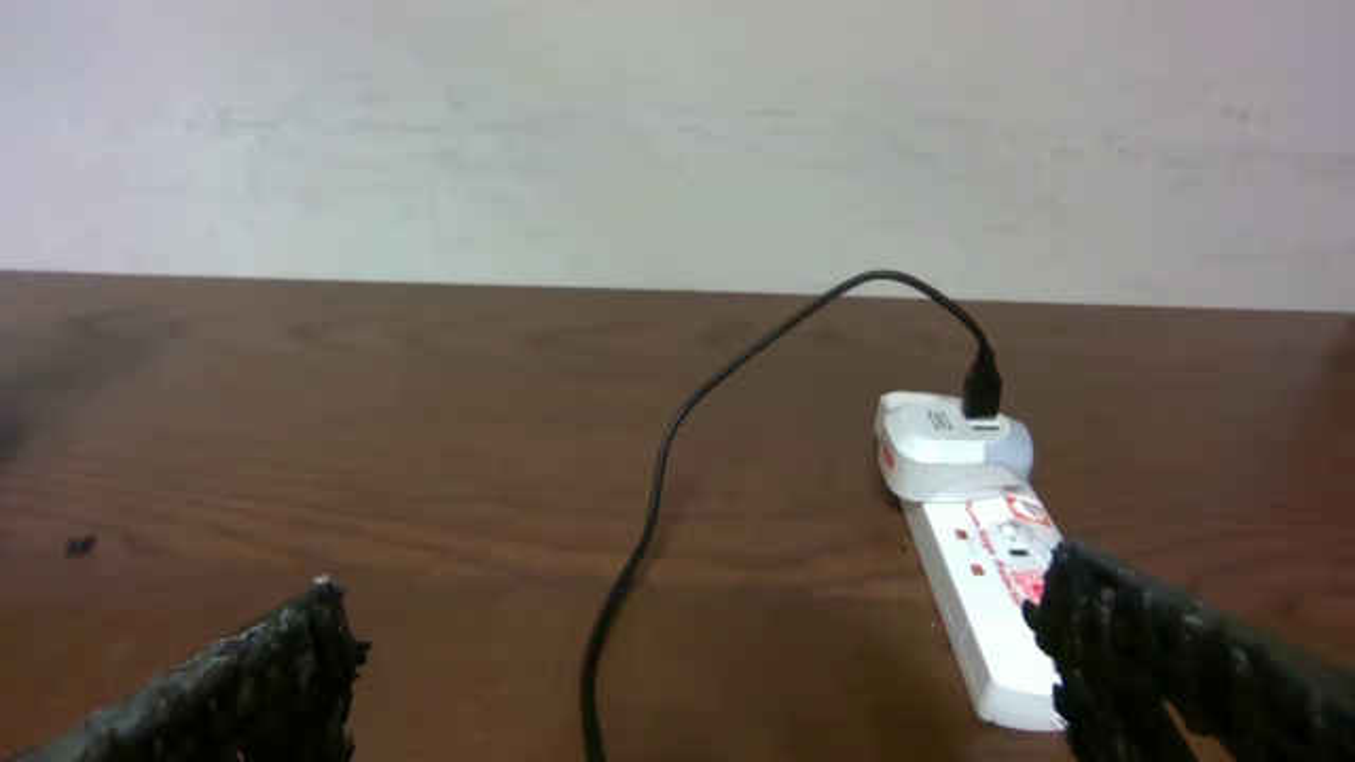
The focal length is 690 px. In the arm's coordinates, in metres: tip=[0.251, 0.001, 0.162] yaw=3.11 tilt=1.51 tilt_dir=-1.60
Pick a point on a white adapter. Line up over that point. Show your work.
White adapter: at (953, 441)
Where the gripper would land: below the picture
Offset right in the picture ≈ 0.135 m
Offset up in the picture ≈ 0.206 m
Picture right, in the arm's axes = (cos(yaw), sin(yaw)) = (cos(3.11), sin(3.11)) = (-1.000, 0.032)
Picture up, in the arm's axes = (-sin(yaw), cos(yaw)) = (-0.032, -1.000)
Move = offset right × picture right + offset up × picture up = 0.135 × (-1.000, 0.032) + 0.206 × (-0.032, -1.000) = (-0.142, -0.202) m
Goal = tip + move = (0.251, 0.001) + (-0.142, -0.202) = (0.109, -0.201) m
Distance to move = √((-0.142)² + (-0.202)²) = 0.247 m
Lined up before the move (within 0.02 m)? 0.247 ≥ 0.02, so no
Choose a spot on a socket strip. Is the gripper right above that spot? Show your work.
Socket strip: at (991, 593)
Where the gripper would land: below the picture
Offset right in the picture ≈ 0.134 m
Offset up in the picture ≈ 0.139 m
Picture right, in the arm's axes = (cos(yaw), sin(yaw)) = (cos(3.11), sin(3.11)) = (-1.000, 0.032)
Picture up, in the arm's axes = (-sin(yaw), cos(yaw)) = (-0.032, -1.000)
Move = offset right × picture right + offset up × picture up = 0.134 × (-1.000, 0.032) + 0.139 × (-0.032, -1.000) = (-0.138, -0.135) m
Goal = tip + move = (0.251, 0.001) + (-0.138, -0.135) = (0.113, -0.134) m
Distance to move = √((-0.138)² + (-0.135)²) = 0.193 m
Lined up (within 0.02 m)? 0.193 ≥ 0.02, so no
